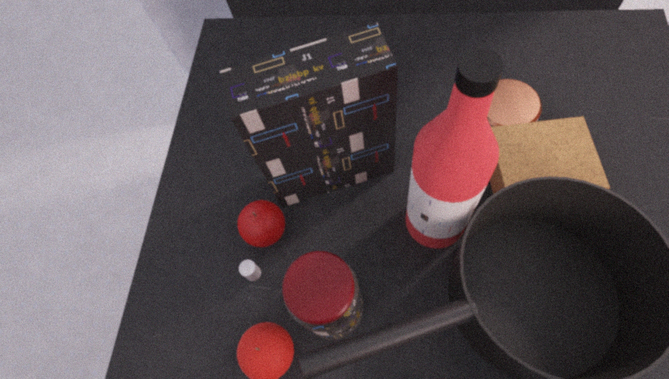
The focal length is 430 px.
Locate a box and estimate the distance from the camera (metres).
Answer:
(318,113), 0.430 metres

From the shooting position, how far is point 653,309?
0.428m

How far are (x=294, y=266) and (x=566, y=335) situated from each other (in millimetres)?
320

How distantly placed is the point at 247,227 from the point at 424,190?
9.11 inches

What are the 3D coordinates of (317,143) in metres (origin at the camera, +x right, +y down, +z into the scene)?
(-0.019, -0.051, 0.478)

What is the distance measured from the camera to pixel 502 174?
1.729ft

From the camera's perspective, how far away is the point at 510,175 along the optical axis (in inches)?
20.68

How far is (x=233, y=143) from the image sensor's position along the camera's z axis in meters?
0.648

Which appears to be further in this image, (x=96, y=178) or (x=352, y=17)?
(x=96, y=178)

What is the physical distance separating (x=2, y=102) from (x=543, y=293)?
6.285 ft

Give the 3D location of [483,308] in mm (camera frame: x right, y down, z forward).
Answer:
(175, 140, 509)

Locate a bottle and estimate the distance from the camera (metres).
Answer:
[455, 155], 0.358 metres

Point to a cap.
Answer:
(249,270)

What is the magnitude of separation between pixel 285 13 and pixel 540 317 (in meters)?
0.739

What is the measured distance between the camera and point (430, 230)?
49.6 cm

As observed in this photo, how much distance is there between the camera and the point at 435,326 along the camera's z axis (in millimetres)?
396

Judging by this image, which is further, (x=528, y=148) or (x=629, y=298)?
(x=528, y=148)

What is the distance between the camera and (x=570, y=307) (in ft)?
1.636

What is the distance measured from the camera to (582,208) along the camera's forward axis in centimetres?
48.2

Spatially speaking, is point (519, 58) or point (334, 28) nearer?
point (519, 58)

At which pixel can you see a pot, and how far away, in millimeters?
(544, 288), 510 millimeters
